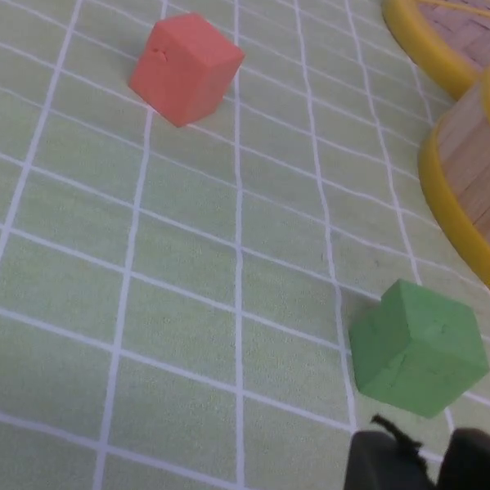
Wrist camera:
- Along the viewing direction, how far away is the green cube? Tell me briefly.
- Approximately 0.274 metres.
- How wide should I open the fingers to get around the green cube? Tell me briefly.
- 0.054 metres or so.
